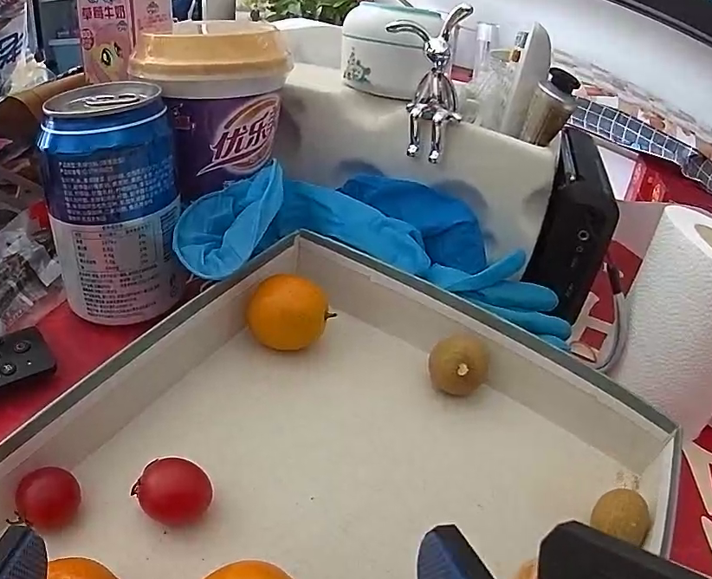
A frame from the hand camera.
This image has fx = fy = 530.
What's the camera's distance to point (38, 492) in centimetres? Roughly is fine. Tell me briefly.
Around 14 cm.
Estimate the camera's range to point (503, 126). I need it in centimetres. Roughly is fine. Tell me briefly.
Somewhere near 27 cm.
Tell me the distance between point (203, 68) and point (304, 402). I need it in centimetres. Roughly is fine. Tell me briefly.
Approximately 15 cm.
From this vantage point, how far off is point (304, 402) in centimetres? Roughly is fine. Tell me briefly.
The camera is 22 cm from point (304, 402).
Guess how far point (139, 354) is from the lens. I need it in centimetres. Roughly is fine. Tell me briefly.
Looks like 19 cm.
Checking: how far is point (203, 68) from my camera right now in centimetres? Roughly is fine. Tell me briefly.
It's 22 cm away.
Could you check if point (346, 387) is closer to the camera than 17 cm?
No
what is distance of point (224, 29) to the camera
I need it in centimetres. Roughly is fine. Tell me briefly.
I'd say 23 cm.
